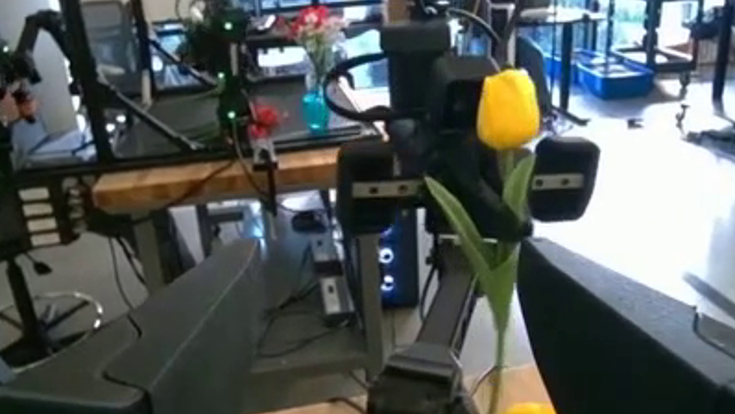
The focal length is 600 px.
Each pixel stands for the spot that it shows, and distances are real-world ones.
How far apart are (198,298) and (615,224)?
9.973ft

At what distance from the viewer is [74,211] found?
1550 mm

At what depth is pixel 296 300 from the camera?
6.740ft

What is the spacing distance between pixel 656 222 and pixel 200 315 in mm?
3113

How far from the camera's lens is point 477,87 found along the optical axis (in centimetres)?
40.5

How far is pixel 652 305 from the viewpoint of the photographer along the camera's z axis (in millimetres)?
79

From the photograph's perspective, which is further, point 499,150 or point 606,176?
point 606,176

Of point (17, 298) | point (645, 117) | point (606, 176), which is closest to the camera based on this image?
point (17, 298)

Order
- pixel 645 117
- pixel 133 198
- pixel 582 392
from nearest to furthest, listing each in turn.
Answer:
pixel 582 392, pixel 133 198, pixel 645 117

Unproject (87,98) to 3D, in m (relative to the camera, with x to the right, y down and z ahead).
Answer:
(-0.755, -0.291, 1.577)

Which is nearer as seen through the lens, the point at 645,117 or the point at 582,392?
the point at 582,392

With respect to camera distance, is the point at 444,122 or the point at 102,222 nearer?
the point at 444,122

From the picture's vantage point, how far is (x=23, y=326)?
1.995m

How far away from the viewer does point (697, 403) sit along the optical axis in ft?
0.212

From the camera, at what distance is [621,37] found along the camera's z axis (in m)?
4.980

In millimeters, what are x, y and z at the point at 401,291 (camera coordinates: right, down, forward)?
(123, 305, 2237)

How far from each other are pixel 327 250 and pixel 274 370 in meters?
0.586

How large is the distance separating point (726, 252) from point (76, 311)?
260.3 centimetres

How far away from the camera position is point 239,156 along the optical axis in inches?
59.47

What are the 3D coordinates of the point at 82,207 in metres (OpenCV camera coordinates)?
(-0.746, 0.002, 1.545)

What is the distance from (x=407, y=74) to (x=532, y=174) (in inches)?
4.71

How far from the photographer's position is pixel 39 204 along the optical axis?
1543mm

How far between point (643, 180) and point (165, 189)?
2742 millimetres
